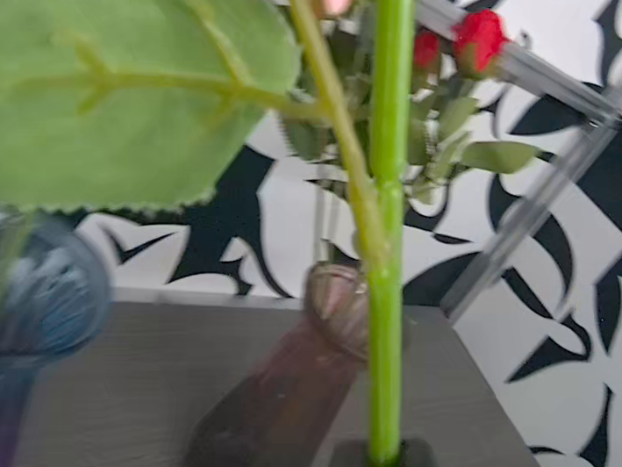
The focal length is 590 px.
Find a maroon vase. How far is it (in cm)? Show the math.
Location: (259, 438)
Opposite edges: (249, 375), (332, 420)
Apparent span = √((332 − 249)² + (420 − 375)²) = 94 px
True span ≈ 7.8 cm
Distance from the camera = focal length × true span / apparent span = 590 × 7.8 / 94 = 49.0 cm
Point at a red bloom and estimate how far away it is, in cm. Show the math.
Location: (481, 39)
Opposite edges: (460, 67), (496, 13)
Apparent span = √((496 − 460)² + (67 − 13)²) = 65 px
True span ≈ 5.7 cm
Distance from the camera = focal length × true span / apparent span = 590 × 5.7 / 65 = 51.7 cm
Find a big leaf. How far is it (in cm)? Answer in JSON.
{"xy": [71, 83], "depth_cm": 7.6}
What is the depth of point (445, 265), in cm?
100.7
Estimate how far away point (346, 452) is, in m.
0.089
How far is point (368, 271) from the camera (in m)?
0.078
